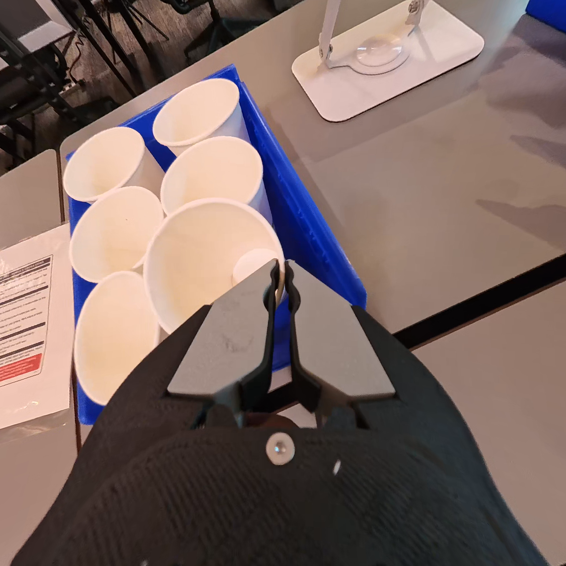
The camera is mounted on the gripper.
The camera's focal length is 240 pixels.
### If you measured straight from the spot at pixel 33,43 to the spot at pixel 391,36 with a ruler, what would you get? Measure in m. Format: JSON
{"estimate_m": 0.639}

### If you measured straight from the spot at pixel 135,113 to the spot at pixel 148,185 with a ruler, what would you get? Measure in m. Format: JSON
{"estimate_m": 0.326}

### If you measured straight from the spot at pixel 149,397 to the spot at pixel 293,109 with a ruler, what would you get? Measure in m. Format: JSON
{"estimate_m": 0.414}

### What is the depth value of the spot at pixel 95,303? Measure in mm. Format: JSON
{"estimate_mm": 178}

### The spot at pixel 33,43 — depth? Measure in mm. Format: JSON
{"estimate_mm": 445}

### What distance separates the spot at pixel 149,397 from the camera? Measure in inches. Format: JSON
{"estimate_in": 2.5}

